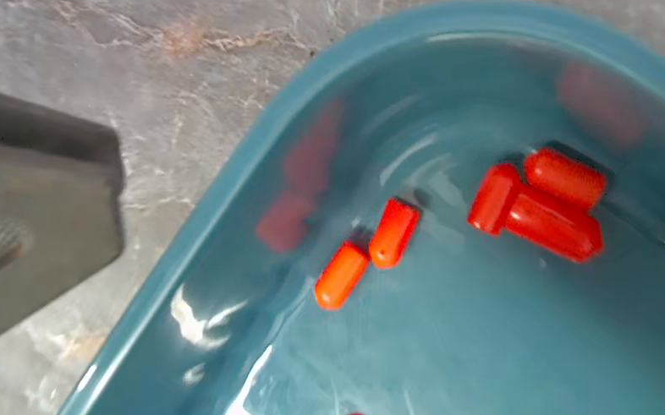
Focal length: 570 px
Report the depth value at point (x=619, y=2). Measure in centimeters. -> 14.8 cm
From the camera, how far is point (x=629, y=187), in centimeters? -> 14.4 cm
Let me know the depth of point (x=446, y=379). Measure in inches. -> 6.3 in
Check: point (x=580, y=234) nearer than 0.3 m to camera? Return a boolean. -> true
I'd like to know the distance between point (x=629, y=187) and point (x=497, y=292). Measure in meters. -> 0.043 m
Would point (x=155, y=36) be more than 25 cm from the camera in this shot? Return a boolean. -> false
